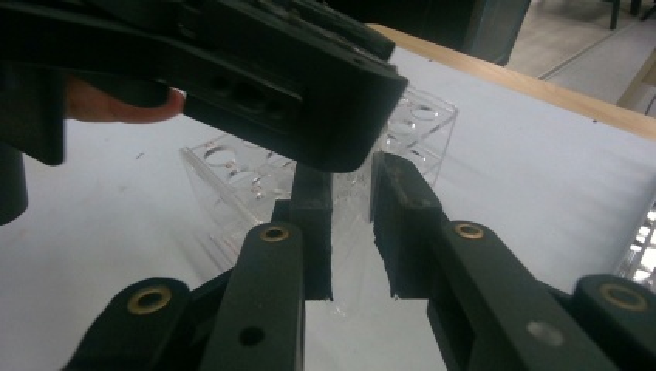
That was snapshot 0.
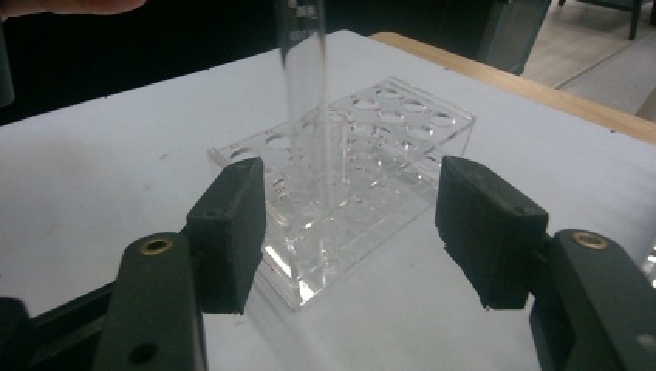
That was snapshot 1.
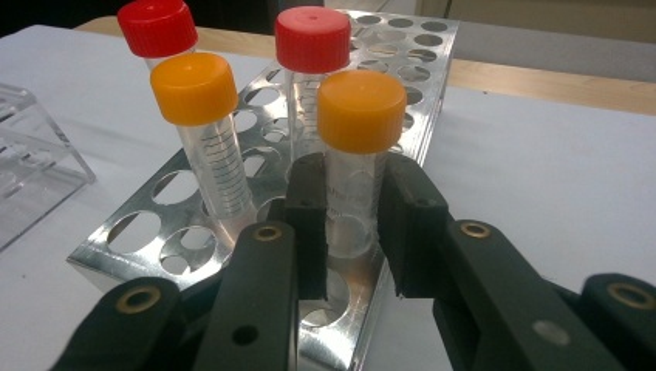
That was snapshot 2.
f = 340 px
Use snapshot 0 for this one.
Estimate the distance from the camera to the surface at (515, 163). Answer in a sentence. The depth of the surface at (515, 163) is 29.3 cm.
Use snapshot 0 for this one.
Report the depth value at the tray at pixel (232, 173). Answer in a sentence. The camera is separated from the tray at pixel (232, 173) by 17.2 cm.
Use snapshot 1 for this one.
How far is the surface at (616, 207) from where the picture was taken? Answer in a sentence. From the look of it, the surface at (616, 207) is 26.1 cm from the camera.
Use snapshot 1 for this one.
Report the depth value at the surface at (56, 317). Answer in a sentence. The surface at (56, 317) is at a depth of 6.1 cm.
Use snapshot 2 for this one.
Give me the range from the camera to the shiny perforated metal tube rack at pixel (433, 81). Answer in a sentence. The shiny perforated metal tube rack at pixel (433, 81) appears at a camera distance of 18.3 cm.
